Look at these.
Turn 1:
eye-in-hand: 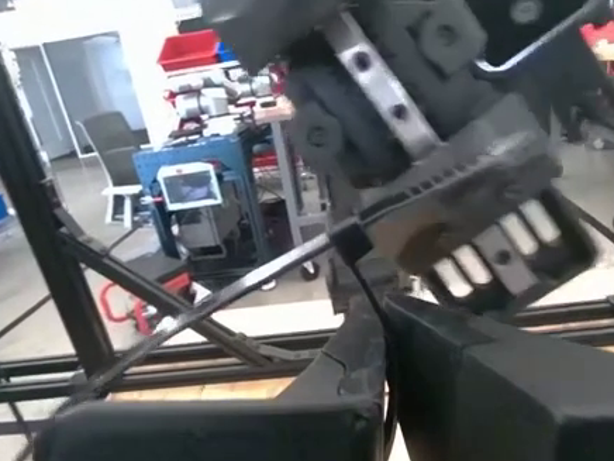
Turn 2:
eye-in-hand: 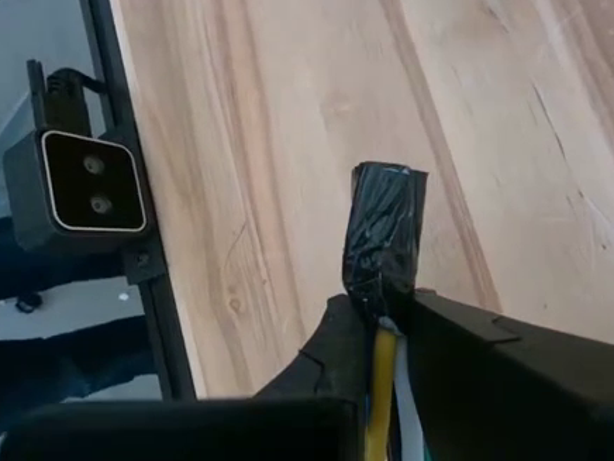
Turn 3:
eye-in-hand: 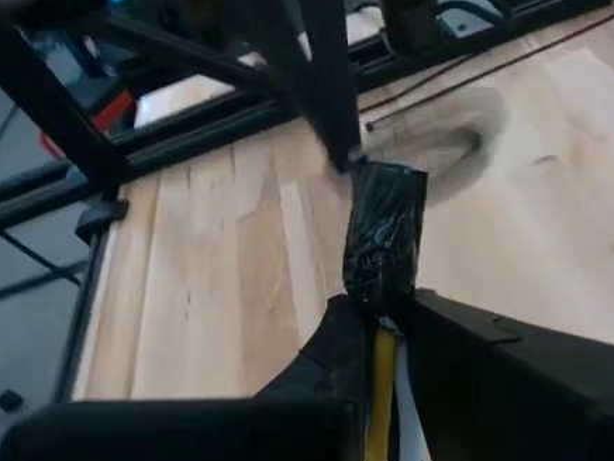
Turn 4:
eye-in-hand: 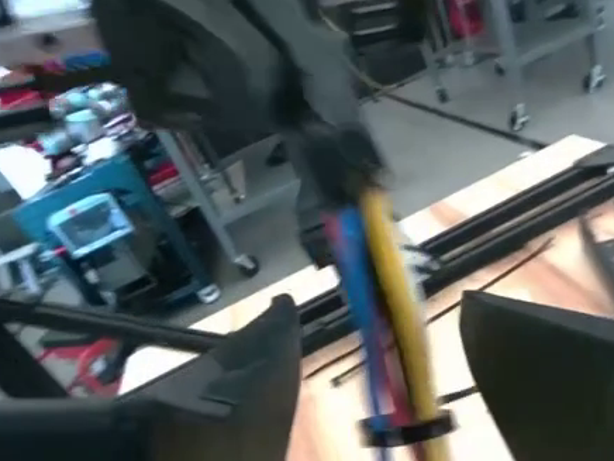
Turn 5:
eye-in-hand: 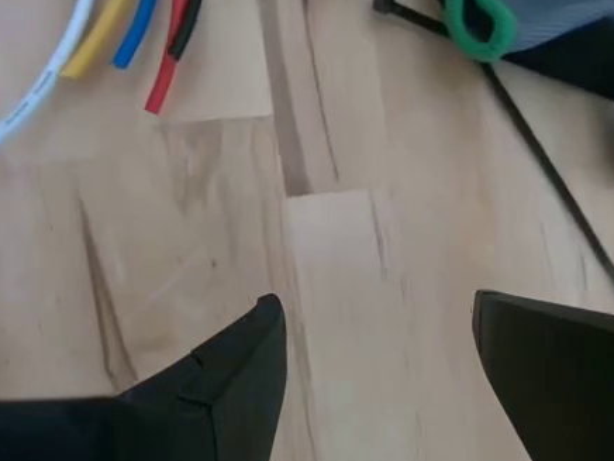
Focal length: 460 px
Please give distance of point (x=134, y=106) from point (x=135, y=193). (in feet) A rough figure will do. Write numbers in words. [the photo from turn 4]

seven feet

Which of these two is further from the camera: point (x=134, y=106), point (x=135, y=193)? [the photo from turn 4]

point (x=135, y=193)

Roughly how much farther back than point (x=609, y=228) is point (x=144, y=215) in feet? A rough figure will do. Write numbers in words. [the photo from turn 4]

six feet

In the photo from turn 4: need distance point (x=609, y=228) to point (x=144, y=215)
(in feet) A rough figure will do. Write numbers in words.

eight feet

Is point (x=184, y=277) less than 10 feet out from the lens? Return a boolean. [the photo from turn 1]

true

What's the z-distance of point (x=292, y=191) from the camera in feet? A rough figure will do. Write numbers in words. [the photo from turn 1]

eight feet

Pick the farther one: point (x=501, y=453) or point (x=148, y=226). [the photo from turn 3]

point (x=148, y=226)

